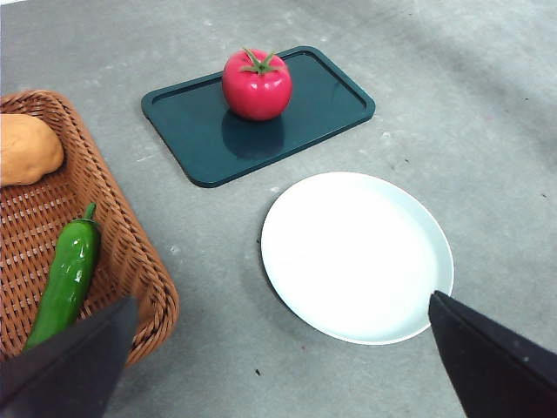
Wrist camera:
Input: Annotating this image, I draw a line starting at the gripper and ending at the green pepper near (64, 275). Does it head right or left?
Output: left
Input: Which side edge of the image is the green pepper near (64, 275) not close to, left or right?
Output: right
